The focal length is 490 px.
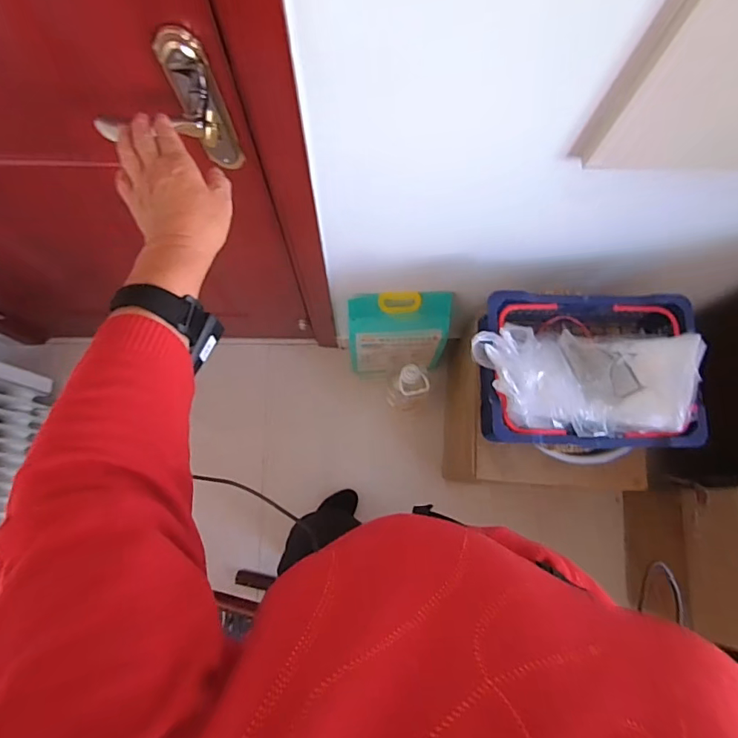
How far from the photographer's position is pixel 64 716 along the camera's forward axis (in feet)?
0.561

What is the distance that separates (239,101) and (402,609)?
57.3cm

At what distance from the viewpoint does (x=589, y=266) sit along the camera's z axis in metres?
1.228

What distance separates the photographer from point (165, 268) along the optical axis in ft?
1.327

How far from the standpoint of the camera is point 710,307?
1.127 m

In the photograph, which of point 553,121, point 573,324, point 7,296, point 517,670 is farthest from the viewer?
point 7,296

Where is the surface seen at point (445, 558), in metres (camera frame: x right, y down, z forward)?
(0.049, 0.121, 0.313)

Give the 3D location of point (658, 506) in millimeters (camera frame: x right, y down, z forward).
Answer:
(685, 326, 1161)

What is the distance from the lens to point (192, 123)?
54.3 centimetres

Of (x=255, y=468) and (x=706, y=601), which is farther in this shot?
(x=255, y=468)

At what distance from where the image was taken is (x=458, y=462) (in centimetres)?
139.9

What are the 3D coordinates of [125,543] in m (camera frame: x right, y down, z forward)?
(-0.130, 0.093, 0.261)

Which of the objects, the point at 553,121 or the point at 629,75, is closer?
the point at 629,75

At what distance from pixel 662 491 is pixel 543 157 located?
83.4 cm

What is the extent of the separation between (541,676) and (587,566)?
4.327 ft

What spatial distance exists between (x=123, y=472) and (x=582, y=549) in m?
1.388

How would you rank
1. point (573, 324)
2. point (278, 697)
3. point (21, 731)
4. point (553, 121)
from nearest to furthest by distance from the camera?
point (21, 731) < point (278, 697) < point (573, 324) < point (553, 121)

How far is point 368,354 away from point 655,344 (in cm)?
65.6

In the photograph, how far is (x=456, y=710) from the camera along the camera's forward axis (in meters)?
0.219

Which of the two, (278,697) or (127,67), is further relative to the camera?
(127,67)

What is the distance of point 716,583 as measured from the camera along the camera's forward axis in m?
0.978

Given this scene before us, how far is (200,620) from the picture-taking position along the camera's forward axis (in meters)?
0.250

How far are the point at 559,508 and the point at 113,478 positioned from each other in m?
1.358
